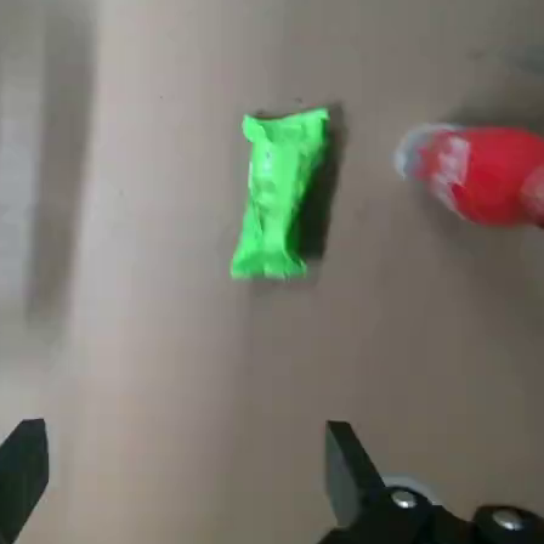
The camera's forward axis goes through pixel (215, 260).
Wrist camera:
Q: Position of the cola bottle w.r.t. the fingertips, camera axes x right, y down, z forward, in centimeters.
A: (14.6, -8.7, 6.5)
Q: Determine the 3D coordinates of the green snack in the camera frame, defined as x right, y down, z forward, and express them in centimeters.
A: (4.4, -4.5, 32.4)
